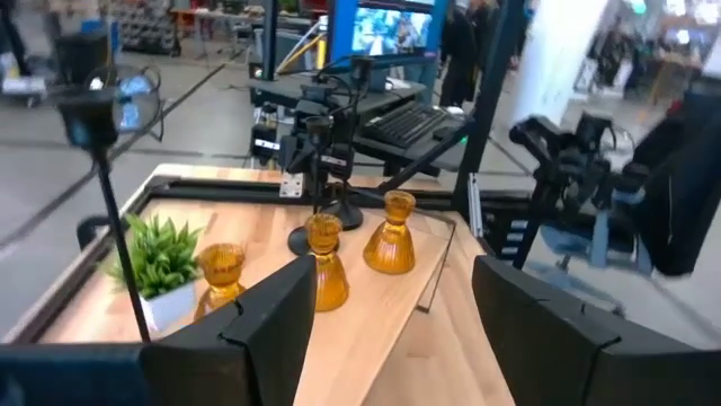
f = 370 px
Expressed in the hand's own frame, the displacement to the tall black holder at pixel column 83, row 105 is 16 cm to the left, 4 cm up and 10 cm forward.
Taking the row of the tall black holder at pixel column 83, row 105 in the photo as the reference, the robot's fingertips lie below it.
